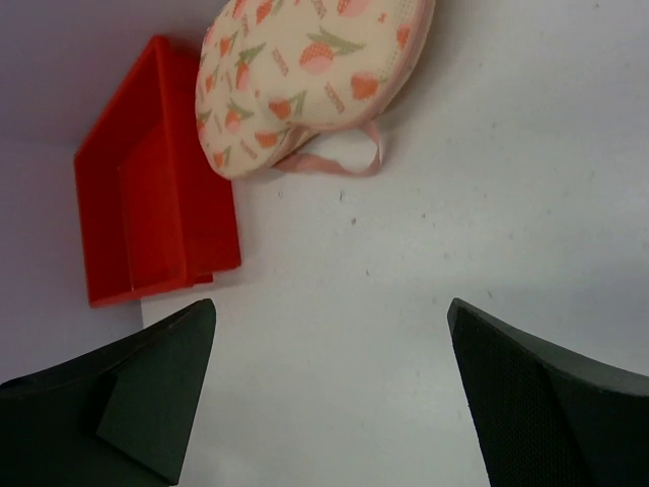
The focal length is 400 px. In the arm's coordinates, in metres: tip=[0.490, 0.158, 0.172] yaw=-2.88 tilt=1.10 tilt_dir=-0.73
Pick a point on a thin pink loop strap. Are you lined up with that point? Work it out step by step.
Thin pink loop strap: at (298, 162)
Where the gripper would land if lowered straight down: (508, 271)
Error right in the picture ≈ -0.204 m
Error up in the picture ≈ 0.096 m
Picture right, in the arm's axes = (cos(yaw), sin(yaw)) = (cos(-2.88), sin(-2.88)) = (-0.966, -0.259)
Picture up, in the arm's axes = (-sin(yaw), cos(yaw)) = (0.259, -0.966)
Move = error right * picture right + error up * picture up = -0.204 * (-0.966, -0.259) + 0.096 * (0.259, -0.966) = (0.222, -0.040) m
Goal = tip + move = (0.490, 0.158) + (0.222, -0.040) = (0.712, 0.118) m
Distance to move = sqrt(0.222^2 + (-0.040)^2) = 0.226 m
Lined up (within 0.02 m)? 0.226 >= 0.02, so no
